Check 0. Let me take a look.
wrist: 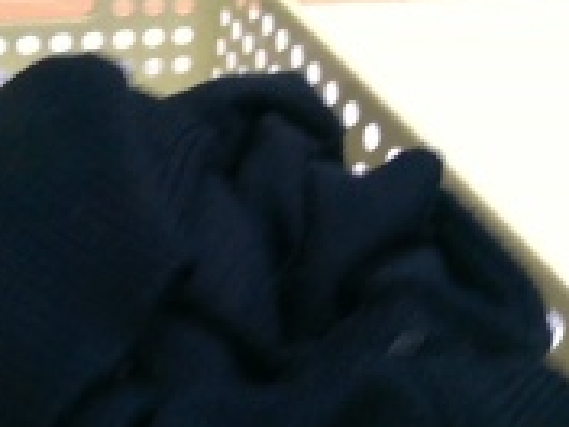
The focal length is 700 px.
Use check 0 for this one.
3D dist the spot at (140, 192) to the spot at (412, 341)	2.8 inches
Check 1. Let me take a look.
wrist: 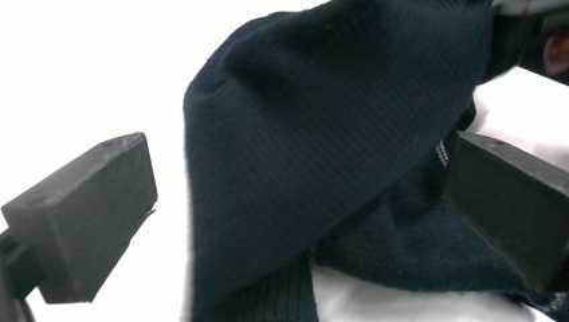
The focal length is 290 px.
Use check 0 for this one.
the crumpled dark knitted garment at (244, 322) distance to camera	6.5 inches
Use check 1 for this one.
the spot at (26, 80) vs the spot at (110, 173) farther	the spot at (26, 80)
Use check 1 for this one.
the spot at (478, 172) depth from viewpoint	2.9 inches
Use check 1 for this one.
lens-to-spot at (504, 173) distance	2.6 inches
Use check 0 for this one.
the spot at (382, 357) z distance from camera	5.4 inches
